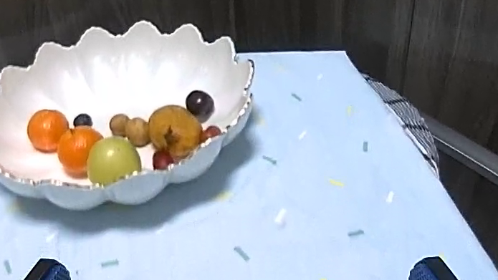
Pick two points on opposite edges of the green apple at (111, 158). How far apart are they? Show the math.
Physical span ≈ 4.5 cm
Opposite edges: (87, 170), (135, 148)
Apparent span = sqrt((135 - 87)^2 + (170 - 148)^2) = 53 px
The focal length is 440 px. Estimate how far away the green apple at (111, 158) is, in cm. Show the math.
Distance from the camera = focal length * physical span / apparent span = 440 * 4.5 / 53 = 37.4 cm
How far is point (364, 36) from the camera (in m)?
0.572
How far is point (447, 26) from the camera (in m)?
0.457
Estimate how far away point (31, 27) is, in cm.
60.2
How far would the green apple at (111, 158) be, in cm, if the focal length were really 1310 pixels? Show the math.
Distance from the camera = focal length * physical span / apparent span = 1310 * 4.5 / 53 = 111.2 cm
